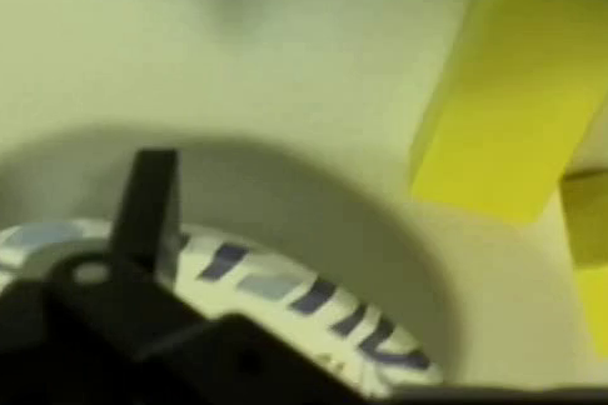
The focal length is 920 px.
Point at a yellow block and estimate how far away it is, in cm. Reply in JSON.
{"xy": [562, 9], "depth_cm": 17.2}
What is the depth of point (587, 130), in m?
0.19
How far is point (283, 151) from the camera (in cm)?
22.4
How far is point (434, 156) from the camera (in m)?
0.20
